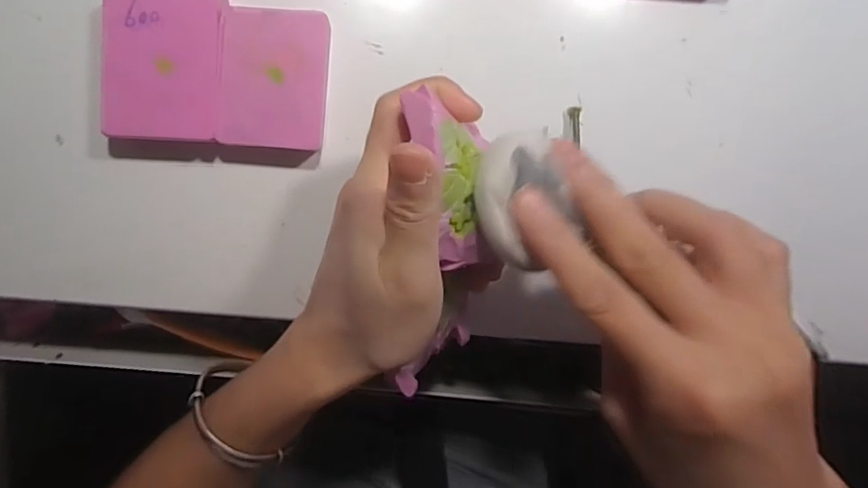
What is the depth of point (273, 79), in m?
0.258
